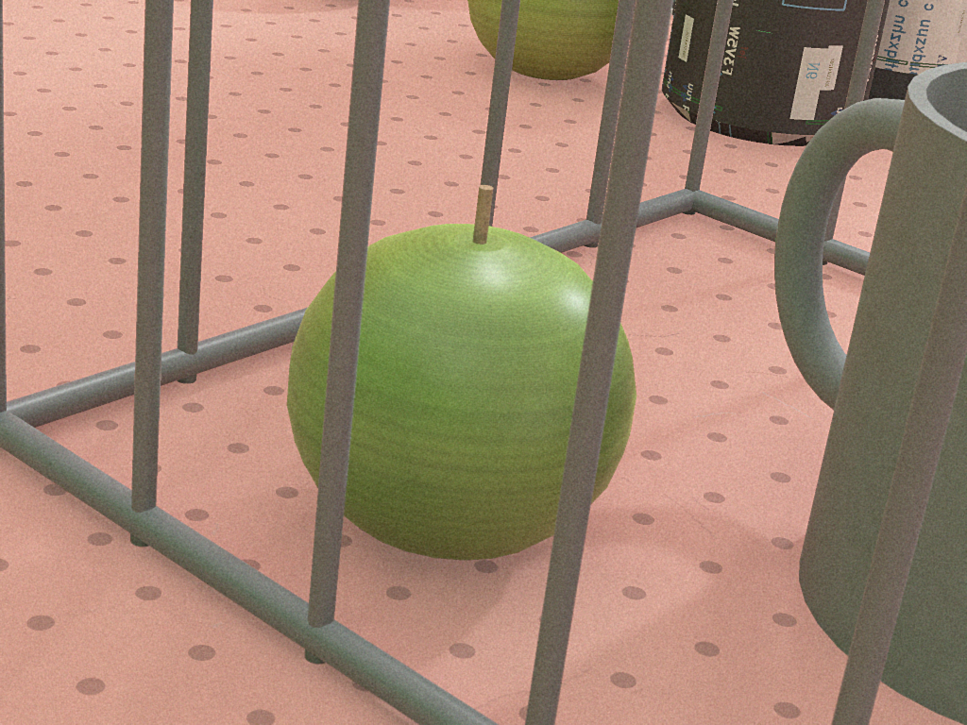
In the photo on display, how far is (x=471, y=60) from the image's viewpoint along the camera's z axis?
625 mm

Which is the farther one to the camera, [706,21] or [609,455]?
[706,21]

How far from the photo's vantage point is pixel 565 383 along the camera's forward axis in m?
0.28

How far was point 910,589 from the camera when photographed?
0.28 metres

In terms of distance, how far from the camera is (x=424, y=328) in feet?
0.91

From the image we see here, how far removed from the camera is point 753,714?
27.5 centimetres

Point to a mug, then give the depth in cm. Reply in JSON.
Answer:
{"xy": [884, 377], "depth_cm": 27.8}

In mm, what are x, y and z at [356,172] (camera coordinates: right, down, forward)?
(-18, -27, 237)

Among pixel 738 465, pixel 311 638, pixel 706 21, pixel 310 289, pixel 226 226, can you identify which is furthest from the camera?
pixel 706 21

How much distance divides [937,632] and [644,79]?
0.404 ft

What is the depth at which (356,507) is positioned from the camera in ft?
0.95

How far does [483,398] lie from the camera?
27.4 centimetres

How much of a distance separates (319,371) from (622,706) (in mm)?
76

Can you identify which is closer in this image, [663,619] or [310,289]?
[663,619]

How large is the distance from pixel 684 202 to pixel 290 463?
195 mm

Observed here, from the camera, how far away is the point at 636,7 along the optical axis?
19.8 centimetres

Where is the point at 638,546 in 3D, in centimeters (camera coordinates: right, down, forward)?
(3.0, 3.5, 31.9)
